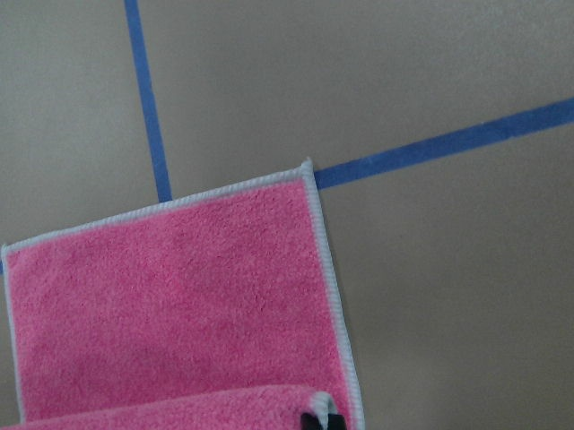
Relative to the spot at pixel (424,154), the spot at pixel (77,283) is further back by 7.5 cm.
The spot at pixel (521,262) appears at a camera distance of 18.2 cm.
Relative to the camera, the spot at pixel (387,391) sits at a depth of 20.0 cm.
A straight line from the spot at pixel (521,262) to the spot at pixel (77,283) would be 26.0 cm long.
